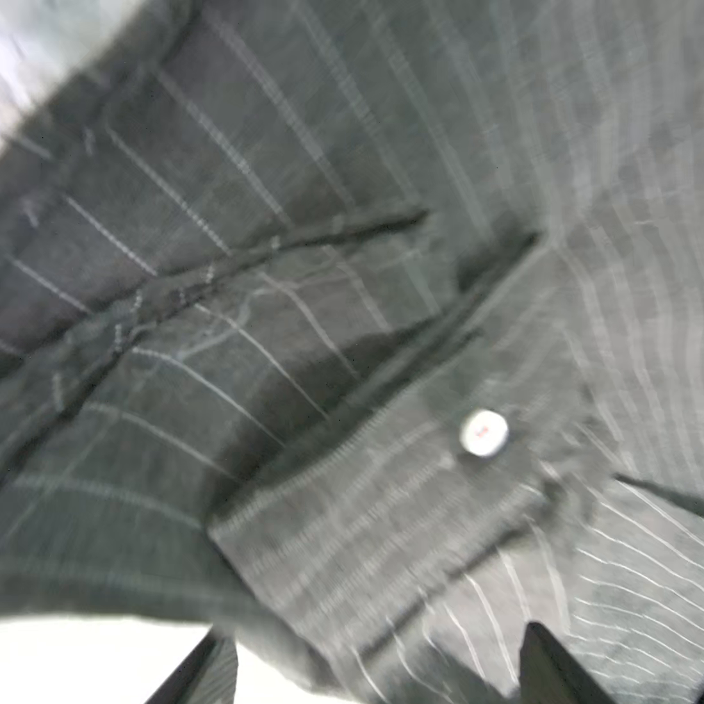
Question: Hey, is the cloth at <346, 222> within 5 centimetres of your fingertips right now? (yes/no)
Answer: no

